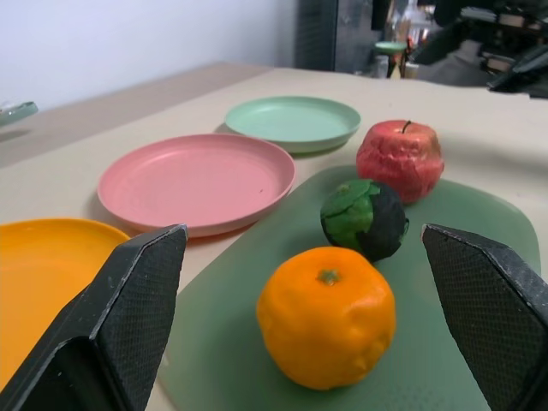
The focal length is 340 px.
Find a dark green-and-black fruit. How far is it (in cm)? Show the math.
Position in the image: (364, 220)
Opposite edges: (326, 199), (404, 234)
Size in the image = √((404 - 326)² + (234 - 199)²) = 85 px
Actual size ≈ 5.8 cm
Depth = focal length · actual size / size in the image = 340 · 5.8 / 85 = 23.2 cm
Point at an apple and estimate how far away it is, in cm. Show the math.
Position in the image: (398, 156)
Opposite edges: (365, 135), (439, 177)
Size in the image = √((439 - 365)² + (177 - 135)²) = 85 px
Actual size ≈ 7.3 cm
Depth = focal length · actual size / size in the image = 340 · 7.3 / 85 = 29.2 cm
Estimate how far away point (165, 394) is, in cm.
17.1
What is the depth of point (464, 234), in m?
0.09
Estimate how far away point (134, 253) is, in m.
0.07
